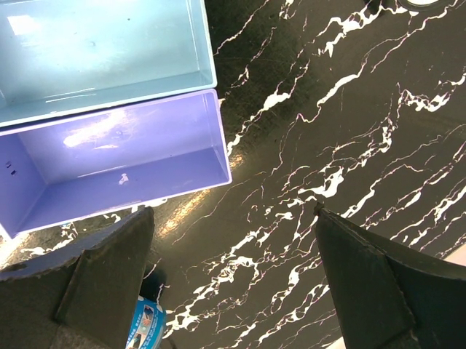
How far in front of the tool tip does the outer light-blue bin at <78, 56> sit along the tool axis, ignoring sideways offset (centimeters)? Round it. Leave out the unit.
14
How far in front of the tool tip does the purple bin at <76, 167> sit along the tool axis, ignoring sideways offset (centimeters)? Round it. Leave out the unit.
9
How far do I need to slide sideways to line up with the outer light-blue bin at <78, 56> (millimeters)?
124 to the left
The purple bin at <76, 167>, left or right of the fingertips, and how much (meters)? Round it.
0.14 to the left
